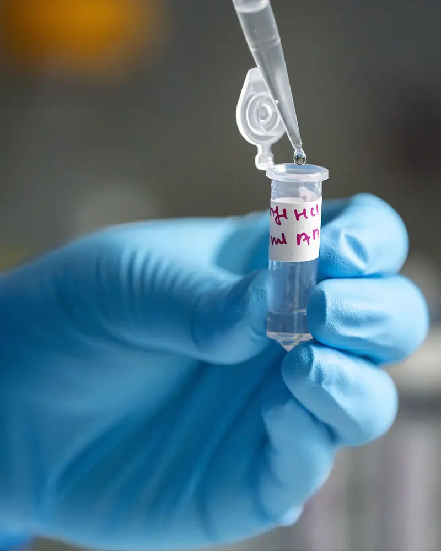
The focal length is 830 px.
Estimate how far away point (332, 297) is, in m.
0.172
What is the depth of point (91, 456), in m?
0.221
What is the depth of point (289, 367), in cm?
17.1
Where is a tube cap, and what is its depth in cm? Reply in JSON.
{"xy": [259, 118], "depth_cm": 18.3}
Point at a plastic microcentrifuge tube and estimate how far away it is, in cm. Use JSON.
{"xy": [284, 215], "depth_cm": 16.4}
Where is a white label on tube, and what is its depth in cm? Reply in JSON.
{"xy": [294, 230], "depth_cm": 16.4}
